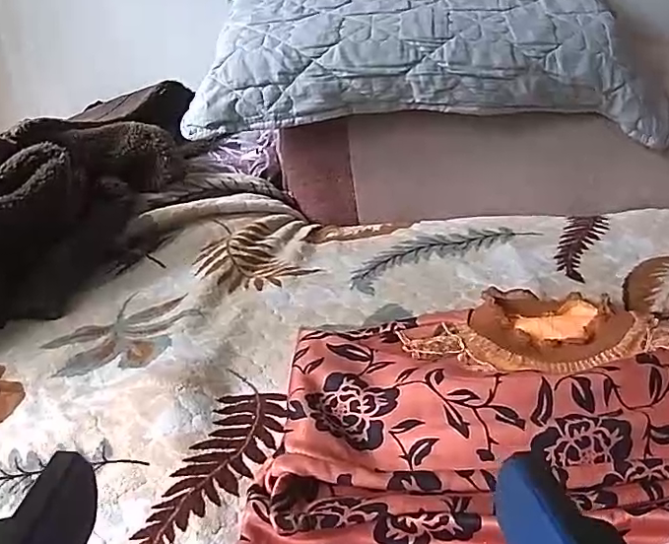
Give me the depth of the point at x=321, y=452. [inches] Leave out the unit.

15.2

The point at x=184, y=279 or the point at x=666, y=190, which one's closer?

point at x=184, y=279

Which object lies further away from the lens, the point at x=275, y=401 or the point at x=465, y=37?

point at x=465, y=37

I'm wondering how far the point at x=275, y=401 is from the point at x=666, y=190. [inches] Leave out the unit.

24.8

